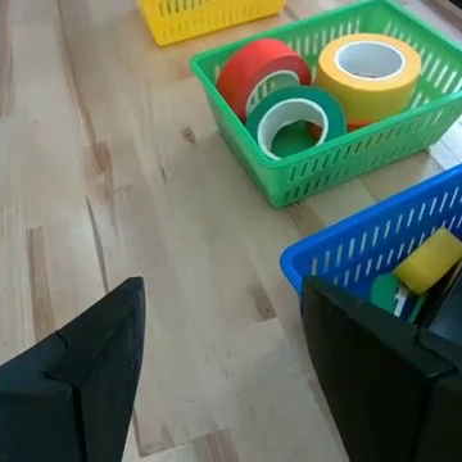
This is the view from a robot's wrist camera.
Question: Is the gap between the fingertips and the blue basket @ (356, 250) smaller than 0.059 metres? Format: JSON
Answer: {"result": false}

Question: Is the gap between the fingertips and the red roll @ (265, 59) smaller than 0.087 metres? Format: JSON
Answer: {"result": false}

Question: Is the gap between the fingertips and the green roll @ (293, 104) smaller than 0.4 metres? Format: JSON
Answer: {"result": true}

